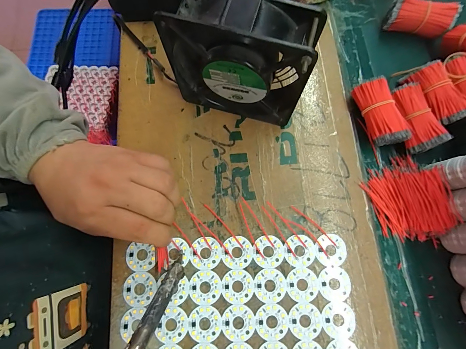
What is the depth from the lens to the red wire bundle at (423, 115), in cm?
27.1
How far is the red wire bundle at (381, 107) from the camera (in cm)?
27.4
